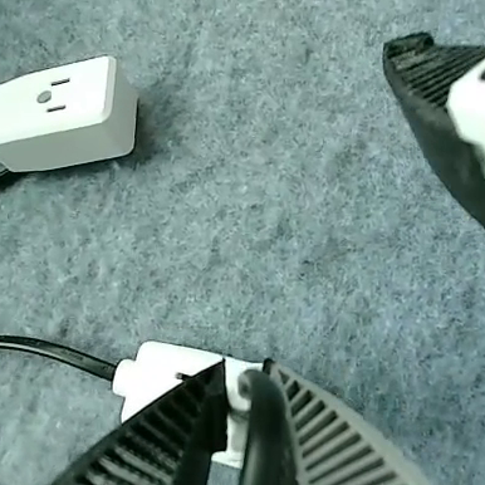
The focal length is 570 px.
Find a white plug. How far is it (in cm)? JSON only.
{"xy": [65, 116], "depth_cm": 18.4}
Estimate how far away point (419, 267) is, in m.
0.178
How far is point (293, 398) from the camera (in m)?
0.117
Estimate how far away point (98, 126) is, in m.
0.182
